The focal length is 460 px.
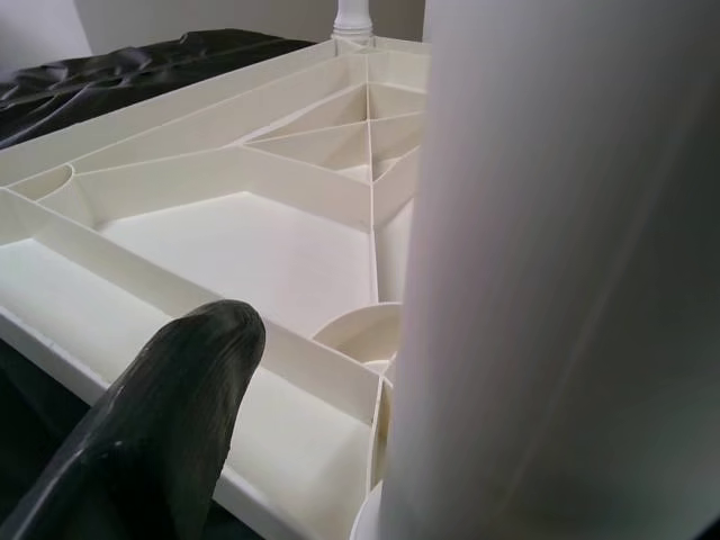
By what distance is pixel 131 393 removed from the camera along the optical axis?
0.210ft

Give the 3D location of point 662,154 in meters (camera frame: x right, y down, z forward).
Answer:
(0.030, -0.011, 0.045)

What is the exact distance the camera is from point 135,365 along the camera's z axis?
0.07 meters

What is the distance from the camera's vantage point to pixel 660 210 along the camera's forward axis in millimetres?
44

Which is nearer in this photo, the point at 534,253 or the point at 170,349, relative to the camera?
the point at 534,253

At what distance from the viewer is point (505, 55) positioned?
3.7 cm

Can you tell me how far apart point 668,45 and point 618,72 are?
11 millimetres

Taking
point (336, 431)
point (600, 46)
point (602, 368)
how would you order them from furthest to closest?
point (336, 431) → point (602, 368) → point (600, 46)

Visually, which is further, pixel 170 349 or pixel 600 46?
pixel 170 349

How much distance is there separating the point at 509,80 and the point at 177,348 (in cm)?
6.0

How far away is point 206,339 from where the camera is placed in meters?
0.07

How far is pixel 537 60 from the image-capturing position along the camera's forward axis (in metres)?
0.04

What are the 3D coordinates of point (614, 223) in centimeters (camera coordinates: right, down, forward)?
(2.7, -0.5, 4.9)

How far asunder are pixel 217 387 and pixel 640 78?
0.228 feet

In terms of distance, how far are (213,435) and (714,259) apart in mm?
69

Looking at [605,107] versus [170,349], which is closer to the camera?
[605,107]

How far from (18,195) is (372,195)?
16.1 cm

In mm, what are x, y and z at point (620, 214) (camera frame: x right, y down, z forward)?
(28, -5, 48)

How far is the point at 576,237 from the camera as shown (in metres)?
0.05

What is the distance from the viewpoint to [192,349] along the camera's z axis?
7.1 cm

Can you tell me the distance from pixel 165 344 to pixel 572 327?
0.06m

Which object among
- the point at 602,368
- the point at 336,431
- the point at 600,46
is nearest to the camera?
the point at 600,46

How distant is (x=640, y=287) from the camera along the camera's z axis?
0.168 ft
